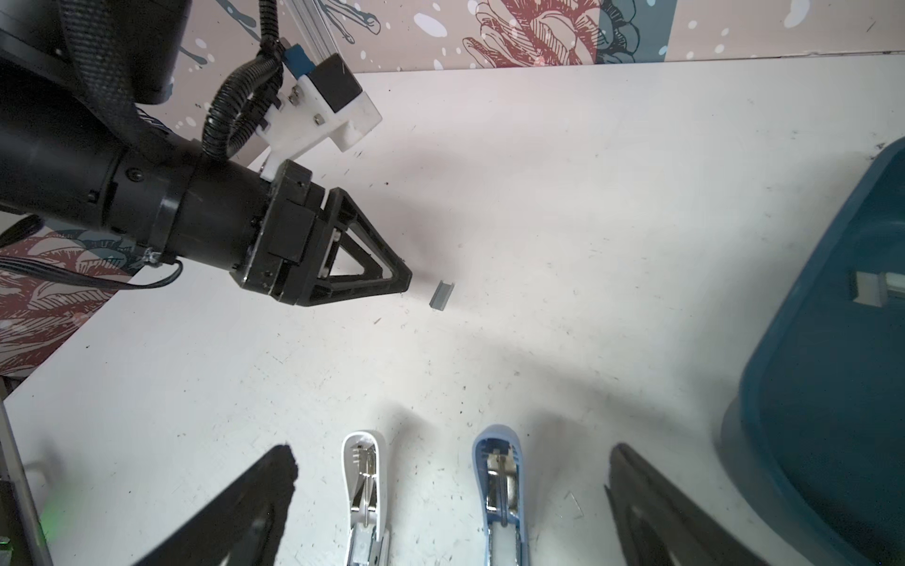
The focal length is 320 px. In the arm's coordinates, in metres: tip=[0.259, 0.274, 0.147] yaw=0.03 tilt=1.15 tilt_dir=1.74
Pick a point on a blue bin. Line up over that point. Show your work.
Blue bin: pixel (812, 435)
Spot straight below the gripper: (505, 496)
Offset right in the image ~ 0.166 m
Offset up in the image ~ 0.022 m
Image right, in the arm's axes = (cos(yaw), sin(yaw)) = (cos(0.03), sin(0.03)) = (1.000, 0.030)
Image up, in the arm's axes = (-sin(yaw), cos(yaw)) = (-0.030, 1.000)
Move = offset right * image right + offset up * image up = 0.166 * (1.000, 0.030) + 0.022 * (-0.030, 1.000) = (0.165, 0.027) m
Target = tip + move = (0.259, 0.274) + (0.165, 0.027) = (0.424, 0.301) m
Length of the move = sqrt(0.165**2 + 0.027**2) = 0.167 m
Lined up already (within 0.02 m)? 0.167 >= 0.02, so no
